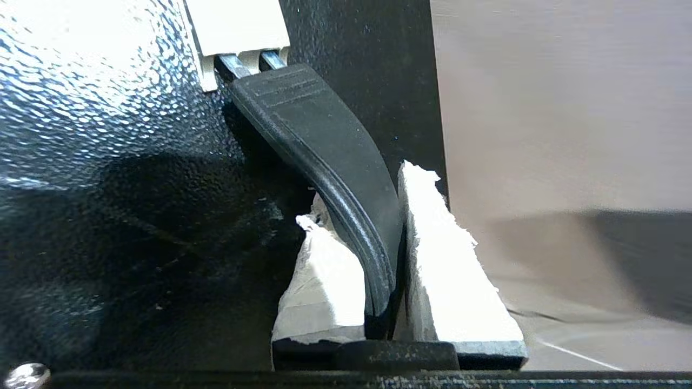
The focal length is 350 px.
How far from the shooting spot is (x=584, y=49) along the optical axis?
0.226m

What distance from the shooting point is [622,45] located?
211mm

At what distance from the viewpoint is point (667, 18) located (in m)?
0.190
